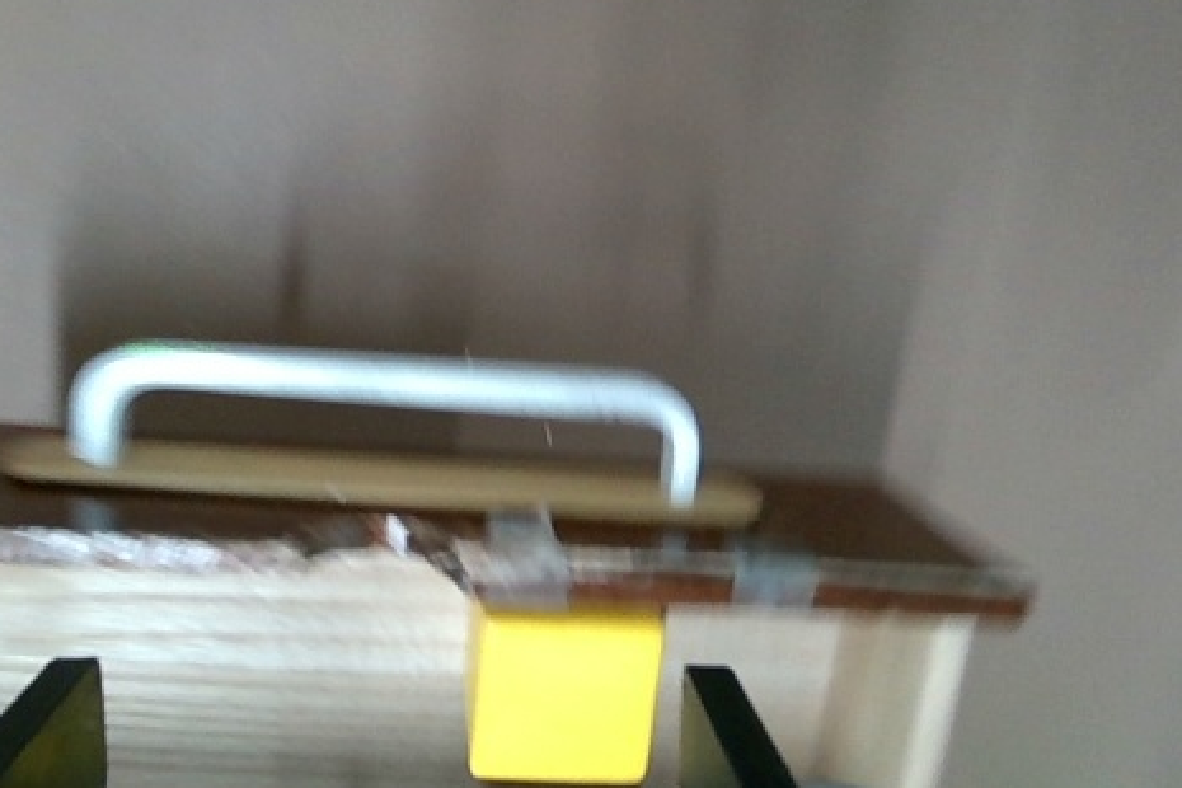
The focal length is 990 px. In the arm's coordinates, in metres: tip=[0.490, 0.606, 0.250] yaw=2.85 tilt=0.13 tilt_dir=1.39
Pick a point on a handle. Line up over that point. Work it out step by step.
Handle: pixel (382, 390)
Going straight down, the gripper lands at: (425, 324)
Error right in the picture ≈ -0.010 m
Error up in the picture ≈ 0.015 m (as if seen from straight overhead; perspective puts the point's pixel below the landing spot)
Picture right, in the arm's axes = (cos(yaw), sin(yaw)) = (cos(2.85), sin(2.85)) = (-0.958, 0.287)
Picture up, in the arm's axes = (-sin(yaw), cos(yaw)) = (-0.287, -0.958)
Move = error right × picture right + error up × picture up = -0.010 × (-0.958, 0.287) + 0.015 × (-0.287, -0.958) = (0.005, -0.017) m
Target = tip + move = (0.490, 0.606) + (0.005, -0.017) = (0.495, 0.589) m
Length of the move = √(0.005² + (-0.017)²) = 0.018 m
Lined up to begin with (within 0.02 m)? 0.018 < 0.02, so yes
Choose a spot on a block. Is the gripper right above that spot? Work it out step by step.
Block: pixel (568, 690)
Going straight down, the gripper lands at: (425, 324)
Error right in the picture ≈ 0.042 m
Error up in the picture ≈ -0.070 m
Picture right, in the arm's axes = (cos(yaw), sin(yaw)) = (cos(2.85), sin(2.85)) = (-0.958, 0.287)
Picture up, in the arm's axes = (-sin(yaw), cos(yaw)) = (-0.287, -0.958)
Move = error right × picture right + error up × picture up = 0.042 × (-0.958, 0.287) + (-0.070) × (-0.287, -0.958) = (-0.020, 0.079) m
Target = tip + move = (0.490, 0.606) + (-0.020, 0.079) = (0.470, 0.685) m
Length of the move = √((-0.020)² + 0.079²) = 0.081 m
Lined up (within 0.02 m)? 0.081 ≥ 0.02, so no
